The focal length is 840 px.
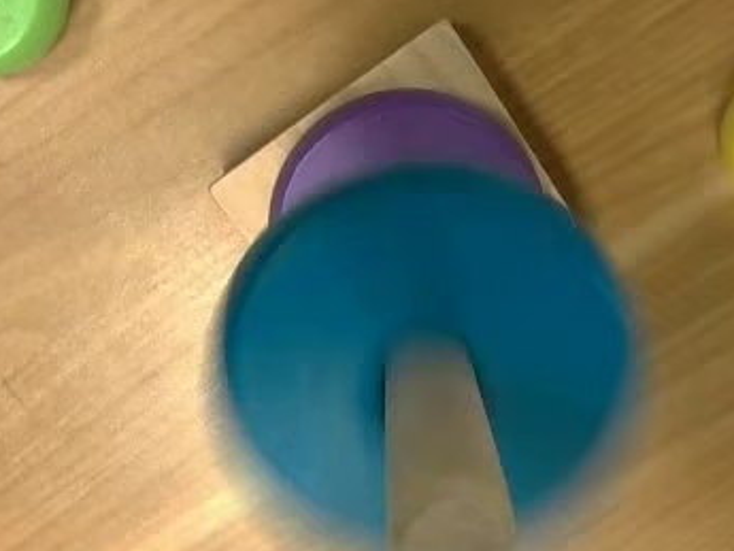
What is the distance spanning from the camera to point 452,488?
0.300ft

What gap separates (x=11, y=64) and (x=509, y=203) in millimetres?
167

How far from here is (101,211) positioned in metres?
0.268

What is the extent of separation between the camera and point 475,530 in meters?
0.091

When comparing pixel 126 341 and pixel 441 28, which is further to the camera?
pixel 126 341

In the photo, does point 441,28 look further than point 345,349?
Yes

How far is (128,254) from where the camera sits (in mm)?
272

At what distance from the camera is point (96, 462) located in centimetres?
29.2

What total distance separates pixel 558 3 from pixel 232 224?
0.121 m

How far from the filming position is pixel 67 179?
0.871 feet

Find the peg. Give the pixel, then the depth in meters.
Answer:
(452, 460), 0.098 meters

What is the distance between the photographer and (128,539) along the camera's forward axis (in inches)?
11.81

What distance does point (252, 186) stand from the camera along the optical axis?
24.4 centimetres

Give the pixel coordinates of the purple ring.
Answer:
[407, 143]

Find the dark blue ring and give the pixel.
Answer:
[415,320]

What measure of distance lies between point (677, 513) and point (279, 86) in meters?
0.207

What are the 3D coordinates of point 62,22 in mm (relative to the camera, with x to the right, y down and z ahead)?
(-86, -71, 247)

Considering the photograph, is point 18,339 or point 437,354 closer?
point 437,354

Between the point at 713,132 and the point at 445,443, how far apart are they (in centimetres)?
19.8

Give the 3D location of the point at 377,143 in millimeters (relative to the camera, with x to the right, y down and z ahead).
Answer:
(3, -32, 207)
